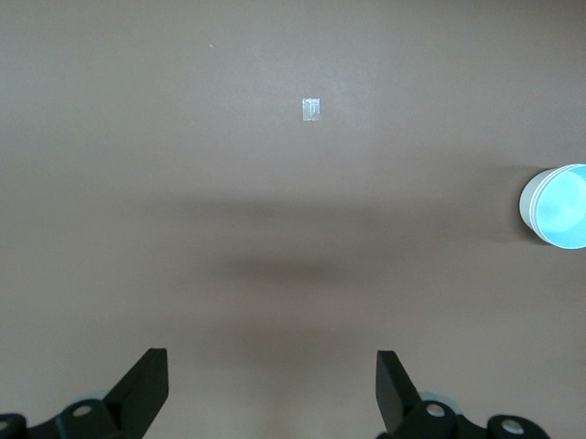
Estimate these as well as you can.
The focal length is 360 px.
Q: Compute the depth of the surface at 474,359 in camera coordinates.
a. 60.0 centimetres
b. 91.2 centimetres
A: a.
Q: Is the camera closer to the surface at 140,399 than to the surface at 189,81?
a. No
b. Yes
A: b.
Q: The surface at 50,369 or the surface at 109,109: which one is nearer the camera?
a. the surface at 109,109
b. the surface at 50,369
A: a.
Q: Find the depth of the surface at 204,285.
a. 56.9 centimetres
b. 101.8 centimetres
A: a.
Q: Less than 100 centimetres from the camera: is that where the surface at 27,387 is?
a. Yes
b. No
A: a.
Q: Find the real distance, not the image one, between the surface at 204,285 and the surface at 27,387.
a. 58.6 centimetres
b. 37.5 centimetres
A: b.
